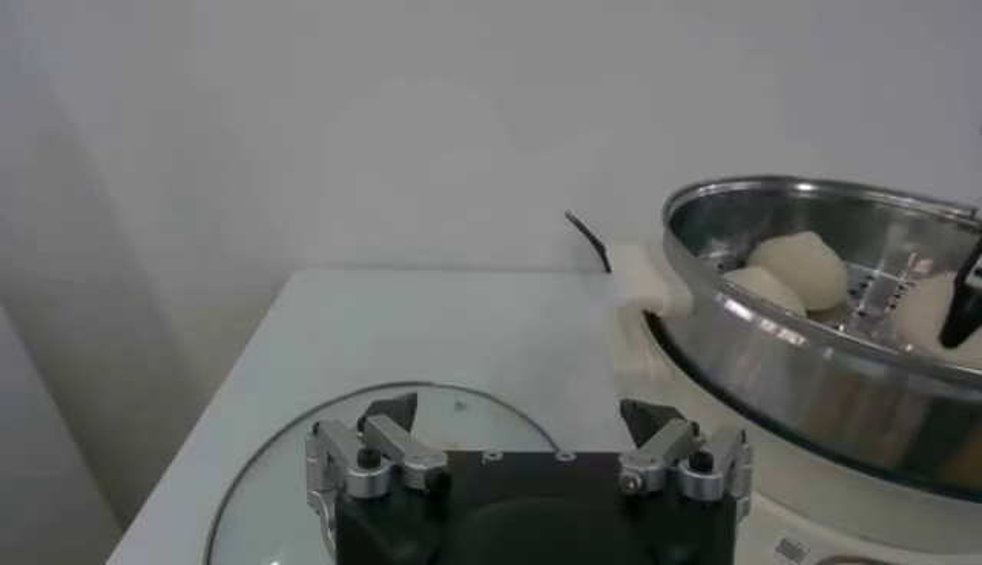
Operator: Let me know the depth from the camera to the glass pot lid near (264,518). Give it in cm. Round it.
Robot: 38 centimetres.
